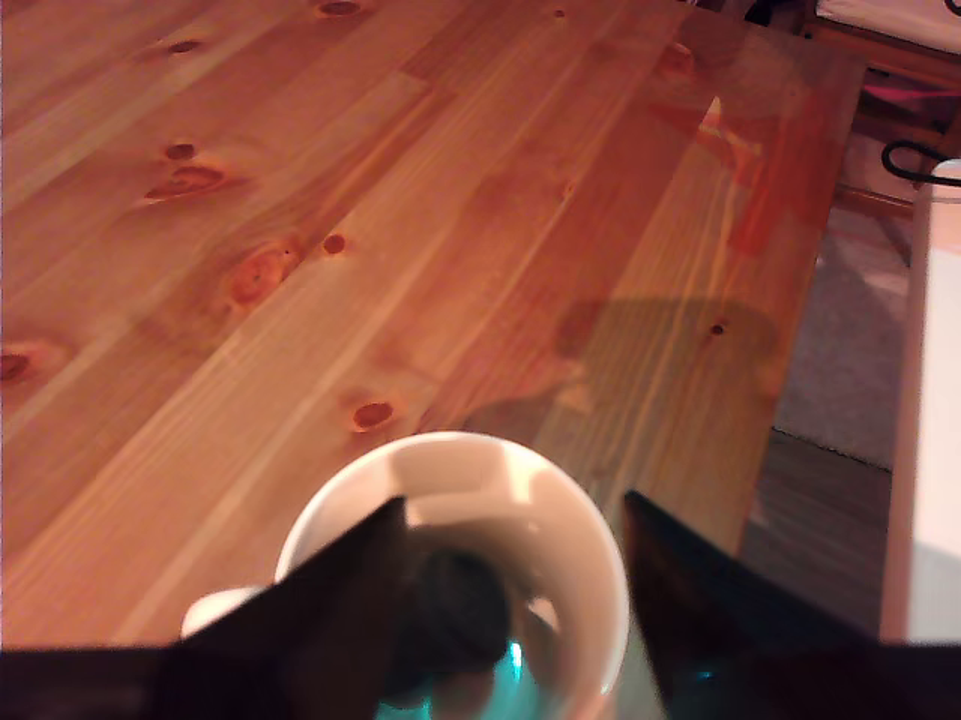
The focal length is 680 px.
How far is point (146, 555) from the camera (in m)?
0.237
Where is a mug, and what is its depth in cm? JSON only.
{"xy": [485, 491], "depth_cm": 19.1}
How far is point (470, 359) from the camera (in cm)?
30.0
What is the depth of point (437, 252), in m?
0.338
